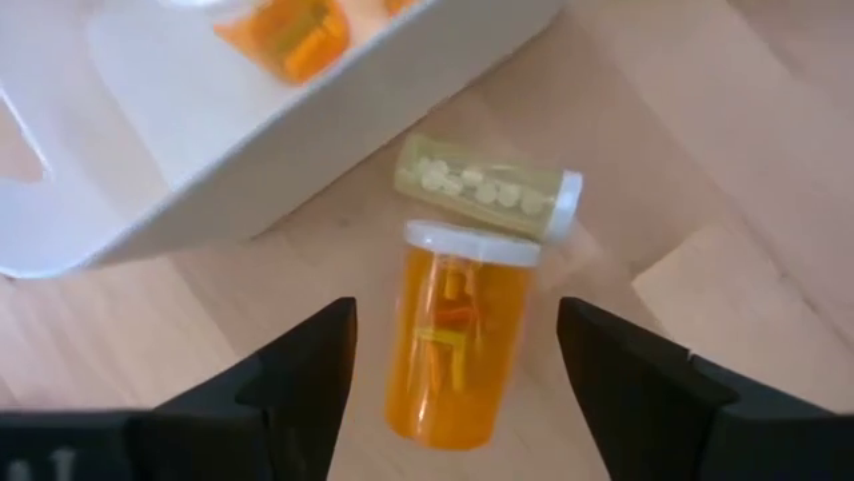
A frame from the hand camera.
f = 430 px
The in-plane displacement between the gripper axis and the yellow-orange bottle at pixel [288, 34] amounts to six centimetres left and seven centimetres up.
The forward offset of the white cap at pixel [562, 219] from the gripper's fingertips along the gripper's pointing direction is four centimetres.
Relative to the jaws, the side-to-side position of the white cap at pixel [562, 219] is three centimetres right.
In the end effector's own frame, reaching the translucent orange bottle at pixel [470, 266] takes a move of zero centimetres right, zero centimetres up and two centimetres forward.
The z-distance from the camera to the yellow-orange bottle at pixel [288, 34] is sixteen centimetres.
